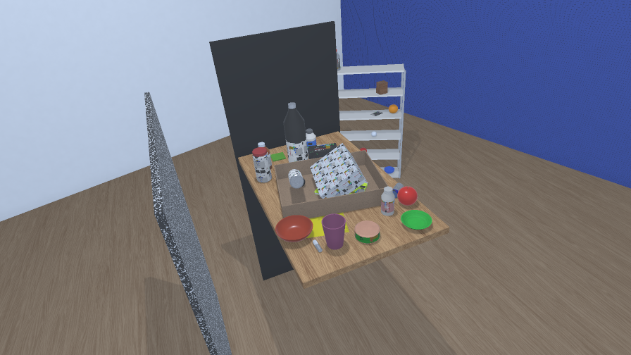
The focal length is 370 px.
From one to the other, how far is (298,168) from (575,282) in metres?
1.714

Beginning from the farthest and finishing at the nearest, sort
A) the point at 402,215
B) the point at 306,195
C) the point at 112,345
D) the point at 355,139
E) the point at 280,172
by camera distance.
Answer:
the point at 355,139, the point at 112,345, the point at 280,172, the point at 306,195, the point at 402,215

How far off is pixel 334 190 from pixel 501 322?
124.3 cm

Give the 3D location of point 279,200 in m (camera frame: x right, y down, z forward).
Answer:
(-0.144, 0.091, 1.481)

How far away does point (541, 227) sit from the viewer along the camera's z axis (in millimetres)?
2459

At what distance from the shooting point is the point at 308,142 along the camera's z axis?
174.4 cm

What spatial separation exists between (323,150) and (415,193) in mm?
473

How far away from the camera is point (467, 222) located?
256.3cm

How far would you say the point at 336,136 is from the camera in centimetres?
191.2

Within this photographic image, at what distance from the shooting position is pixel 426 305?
202.7 cm

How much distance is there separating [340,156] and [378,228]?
0.362 meters

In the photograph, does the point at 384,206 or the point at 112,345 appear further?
the point at 112,345

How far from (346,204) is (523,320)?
1262mm

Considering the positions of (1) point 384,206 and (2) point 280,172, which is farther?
(2) point 280,172

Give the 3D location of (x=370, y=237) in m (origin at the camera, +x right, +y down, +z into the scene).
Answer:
(0.181, 0.194, 1.215)

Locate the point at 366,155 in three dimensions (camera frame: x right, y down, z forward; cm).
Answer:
(21.8, -9.5, 159.2)

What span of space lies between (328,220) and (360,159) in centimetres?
48.5

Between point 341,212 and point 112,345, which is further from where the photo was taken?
point 112,345

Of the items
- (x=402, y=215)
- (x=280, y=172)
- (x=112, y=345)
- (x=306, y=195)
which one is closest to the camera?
(x=402, y=215)

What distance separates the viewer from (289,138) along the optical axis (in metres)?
1.542

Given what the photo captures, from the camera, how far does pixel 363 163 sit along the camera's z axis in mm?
1642

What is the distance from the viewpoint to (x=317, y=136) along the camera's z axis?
1924 mm

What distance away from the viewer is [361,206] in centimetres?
138.7
